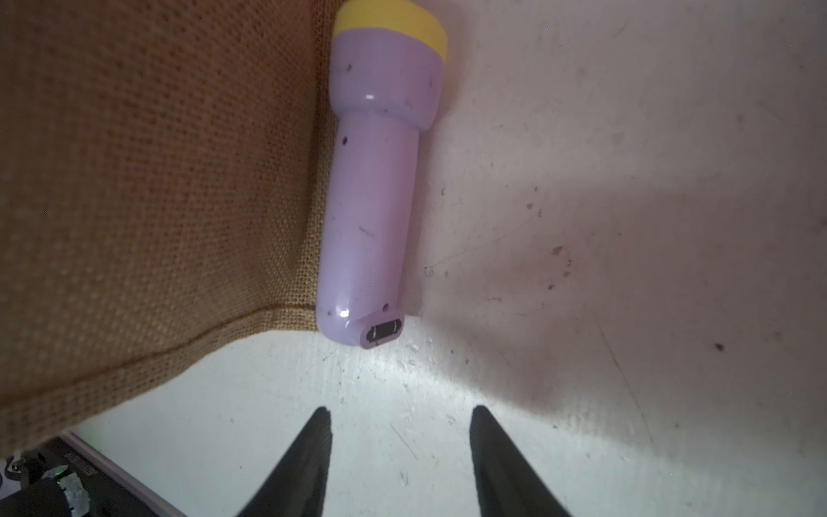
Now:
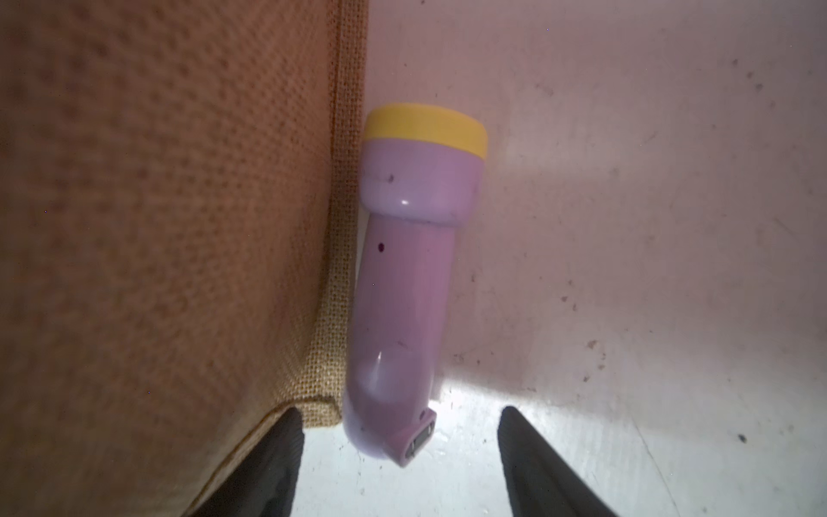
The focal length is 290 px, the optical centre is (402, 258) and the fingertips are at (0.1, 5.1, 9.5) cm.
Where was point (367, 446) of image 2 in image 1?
[334, 331]
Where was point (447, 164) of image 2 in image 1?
[401, 52]
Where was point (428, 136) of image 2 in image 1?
[382, 23]
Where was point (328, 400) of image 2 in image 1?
[314, 308]
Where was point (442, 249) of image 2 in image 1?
[401, 143]
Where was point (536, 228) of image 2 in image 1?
[503, 137]
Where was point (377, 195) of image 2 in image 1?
[339, 88]
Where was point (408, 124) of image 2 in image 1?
[364, 13]
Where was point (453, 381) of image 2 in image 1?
[423, 293]
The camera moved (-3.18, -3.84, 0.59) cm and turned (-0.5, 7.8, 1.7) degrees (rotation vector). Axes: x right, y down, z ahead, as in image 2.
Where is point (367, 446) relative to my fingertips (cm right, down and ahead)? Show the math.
Match in image 1: (334, 331)
Lens distortion: small
With the camera's turn undone = (334, 331) rotated by (0.5, -7.8, -1.7) degrees = (293, 334)
Disparity in y = 334 - 446 = -112 px
Pixels from centre = 334 - 258 = 76 px
Depth = (focal length × move down - pixels from centre × move ahead) / disparity = (290 × (-3.84) - 76 × 0.59) / (-112) = (-1113.6 - 44.84) / (-112) = -1158.44 / (-112) = 10.3 cm
Right of the camera ≈ -1.2 cm
Down from the camera ≈ 6.3 cm
From the fingertips = (right, down, depth) - fingertips = (-1.2, 6.3, 10.3) - (0.1, 5.1, 9.5) = (-1.3, 1.2, 0.8) cm
If I closed now, would that point be between the fingertips? maybe
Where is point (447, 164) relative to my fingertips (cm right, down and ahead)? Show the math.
Match in image 1: (401, 52)
Lens distortion: small, but non-square pixels can throw off triangulation
Depth by eye ≈ 8.9 cm
Right of the camera ≈ 1.4 cm
Down from the camera ≈ -2.7 cm
From the fingertips = (right, down, depth) - fingertips = (1.4, -2.7, 8.9) - (0.1, 5.1, 9.5) = (1.3, -7.8, -0.6) cm
If I closed now, would that point be between the fingertips? no
